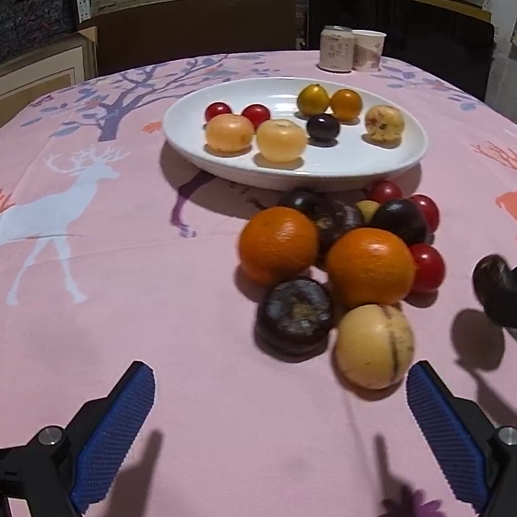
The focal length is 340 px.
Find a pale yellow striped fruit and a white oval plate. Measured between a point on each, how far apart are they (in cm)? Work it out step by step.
Pale yellow striped fruit: pixel (373, 345), depth ≈ 14.1 cm
White oval plate: pixel (185, 130), depth ≈ 30.3 cm
Difference in the image plane ≈ 21.6 cm
Depth difference = 30.3 - 14.1 = 16.2 cm
Distance = √(difference in the image plane² + depth difference²) = √(21.6² + 16.2²) = 27.0 cm
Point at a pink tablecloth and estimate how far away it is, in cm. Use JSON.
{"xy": [74, 309], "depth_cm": 17.8}
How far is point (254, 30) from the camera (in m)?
1.129
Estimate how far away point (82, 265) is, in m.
0.203
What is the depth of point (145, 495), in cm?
11.3
